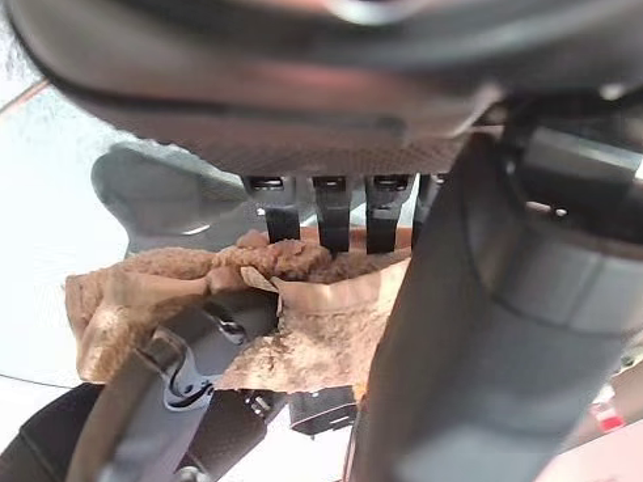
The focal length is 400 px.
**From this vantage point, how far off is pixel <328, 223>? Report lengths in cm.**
around 17.0 centimeters

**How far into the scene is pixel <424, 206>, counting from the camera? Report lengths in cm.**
around 13.6 centimeters

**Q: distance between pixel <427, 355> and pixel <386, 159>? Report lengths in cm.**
around 3.8 centimeters

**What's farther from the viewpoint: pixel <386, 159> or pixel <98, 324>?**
pixel <98, 324>

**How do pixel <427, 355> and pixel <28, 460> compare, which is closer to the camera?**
pixel <427, 355>

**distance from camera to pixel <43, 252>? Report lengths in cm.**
around 86.8 centimeters

